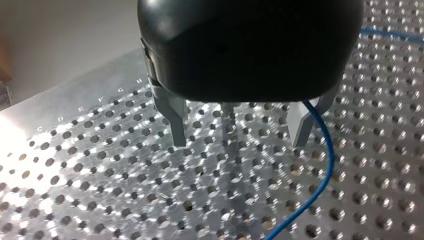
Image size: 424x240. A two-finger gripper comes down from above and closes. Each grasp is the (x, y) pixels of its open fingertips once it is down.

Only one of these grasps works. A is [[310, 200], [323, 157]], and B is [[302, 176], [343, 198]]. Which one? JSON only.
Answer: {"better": "B", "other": "slips"}

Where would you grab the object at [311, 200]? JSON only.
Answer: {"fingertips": [[298, 234], [340, 134]]}

